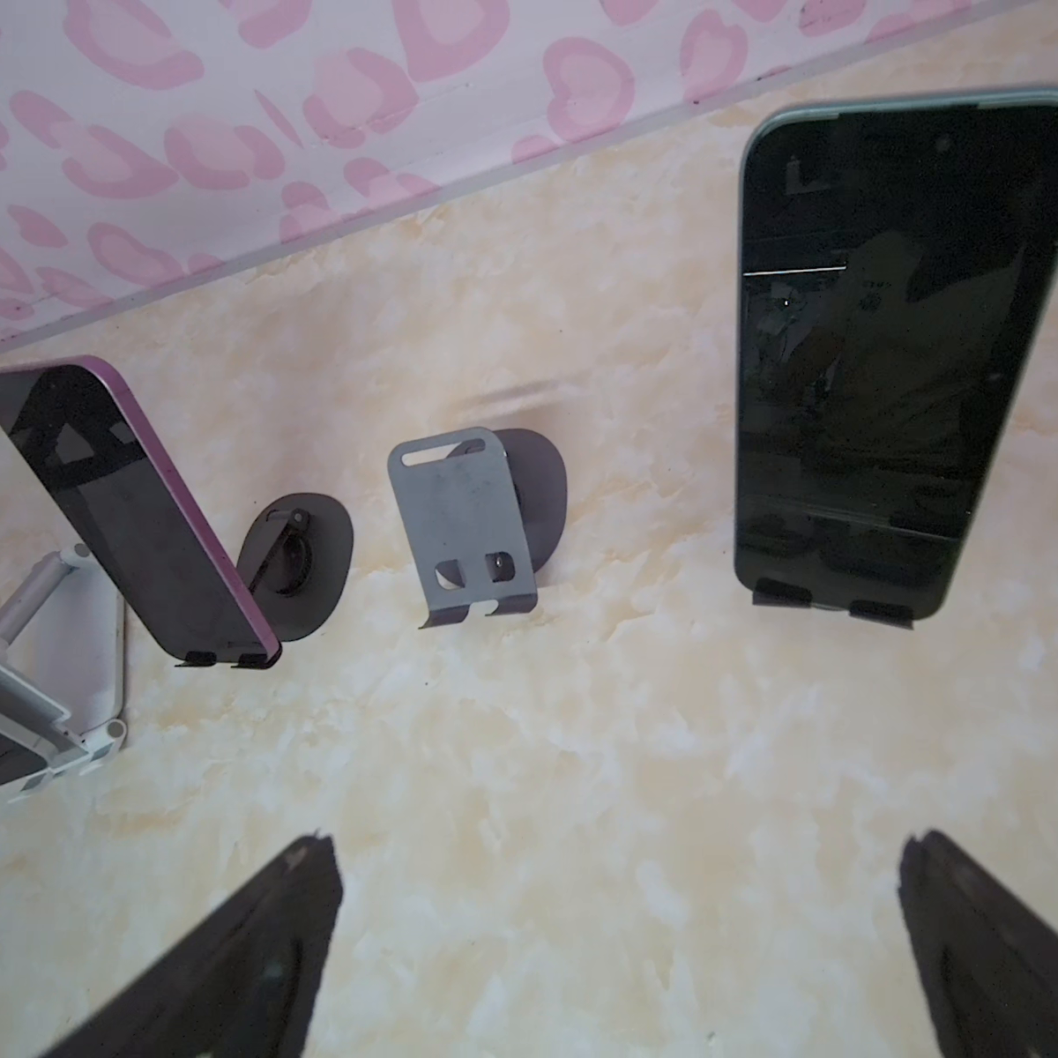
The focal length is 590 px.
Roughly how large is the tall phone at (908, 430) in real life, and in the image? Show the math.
Real size: about 14.7 cm
Edges: (901, 623), (921, 97)
Size in pixels = sqrt((921 - 901)^2 + (623 - 97)^2) = 526 px
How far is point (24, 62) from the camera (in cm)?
33.9
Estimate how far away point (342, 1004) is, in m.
0.268
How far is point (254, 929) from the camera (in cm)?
7.4
